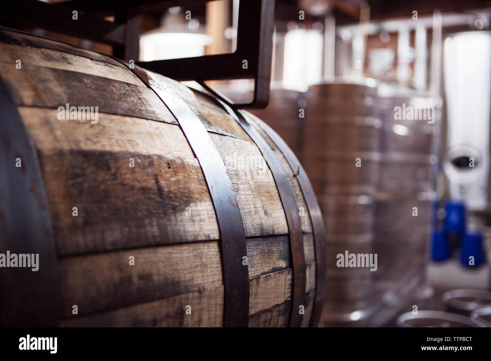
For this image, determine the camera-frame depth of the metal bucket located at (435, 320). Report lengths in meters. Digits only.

2.8

